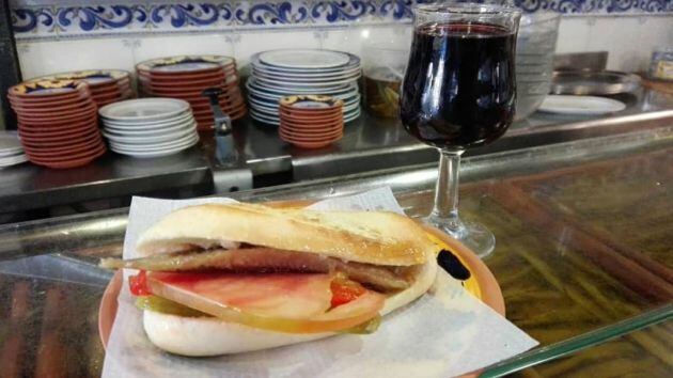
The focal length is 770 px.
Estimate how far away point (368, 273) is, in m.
0.347
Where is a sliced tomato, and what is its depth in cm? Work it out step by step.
Pixel: (267, 300)
Edge pixels: (150, 285), (376, 313)
Span in pixels = √((376 − 150)² + (313 − 285)²) = 228 px
Physical span ≈ 9.6 cm
Depth = focal length × physical span ÷ span in pixels = 770 × 9.6 ÷ 228 = 32.4 cm
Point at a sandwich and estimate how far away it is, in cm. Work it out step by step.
Pixel: (274, 277)
Edge pixels: (100, 264), (434, 261)
Span in pixels = √((434 − 100)² + (264 − 261)²) = 334 px
Physical span ≈ 14.5 cm
Depth = focal length × physical span ÷ span in pixels = 770 × 14.5 ÷ 334 = 33.4 cm
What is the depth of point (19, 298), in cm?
34.8
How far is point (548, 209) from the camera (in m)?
0.419
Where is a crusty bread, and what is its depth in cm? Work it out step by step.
Pixel: (293, 233)
Edge pixels: (141, 235), (436, 246)
Span in pixels = √((436 − 141)² + (246 − 235)²) = 295 px
Physical span ≈ 13.1 cm
Depth = focal length × physical span ÷ span in pixels = 770 × 13.1 ÷ 295 = 34.2 cm
